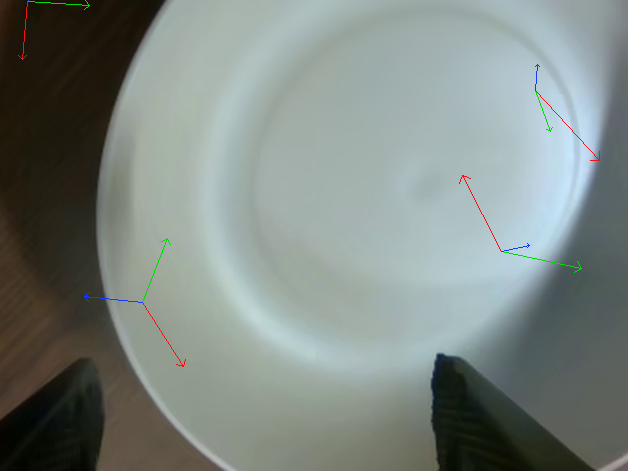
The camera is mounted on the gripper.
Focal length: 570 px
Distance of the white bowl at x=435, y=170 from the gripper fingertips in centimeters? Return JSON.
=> {"answer_cm": 12.8}
